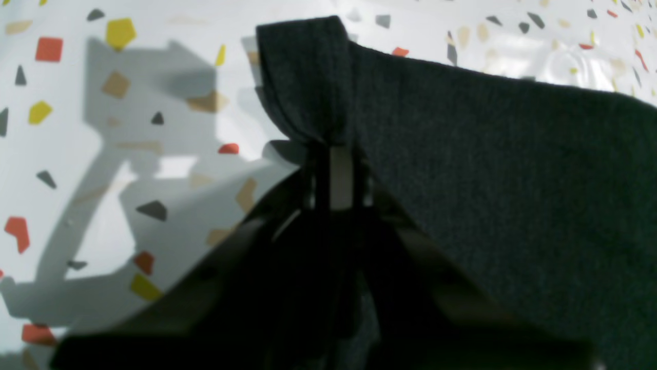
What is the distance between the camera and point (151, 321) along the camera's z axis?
51mm

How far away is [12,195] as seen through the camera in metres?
0.096
